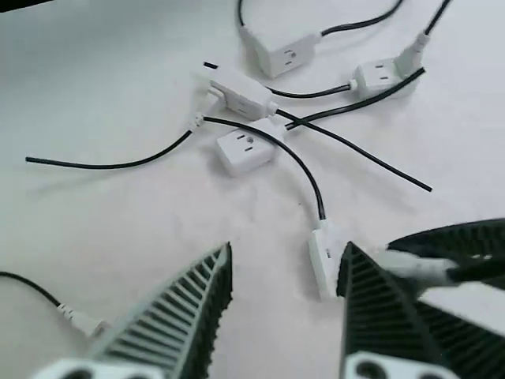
How big is the white adaptor along its longest side? In centimetres, please. Tell me briefly.
The length of the white adaptor is about 5.9 centimeters.
Can the hand, opened 7 centimeters, get around the white adaptor? Yes or no?
yes
Please report the distance between the lens and the white two-prong plug. In centimetres, please. Tell me briefly.
The white two-prong plug is at a depth of 25.4 centimeters.
Could you estimate how far the white adaptor is from the camera? In centimetres, please. Tell me briefly.
The depth of the white adaptor is 28.4 centimeters.
